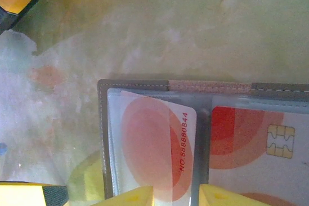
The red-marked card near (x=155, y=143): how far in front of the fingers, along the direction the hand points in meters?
0.027

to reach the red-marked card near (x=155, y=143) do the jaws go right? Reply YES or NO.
NO

